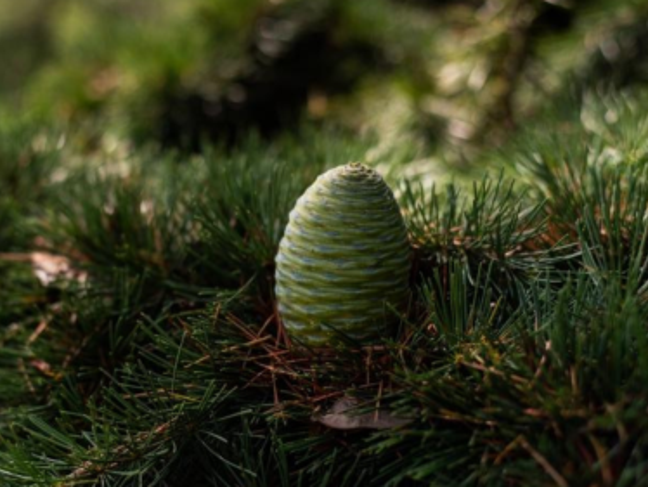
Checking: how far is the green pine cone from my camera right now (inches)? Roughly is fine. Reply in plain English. It's roughly 20 in from the lens.
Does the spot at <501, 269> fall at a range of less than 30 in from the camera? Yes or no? Yes.
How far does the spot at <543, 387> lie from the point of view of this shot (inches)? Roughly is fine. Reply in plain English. Somewhere near 17 in.
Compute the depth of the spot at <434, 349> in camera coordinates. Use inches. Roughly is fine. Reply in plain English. I'd say 19 in.
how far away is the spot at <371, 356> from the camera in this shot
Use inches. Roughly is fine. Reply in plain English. Maybe 19 in.
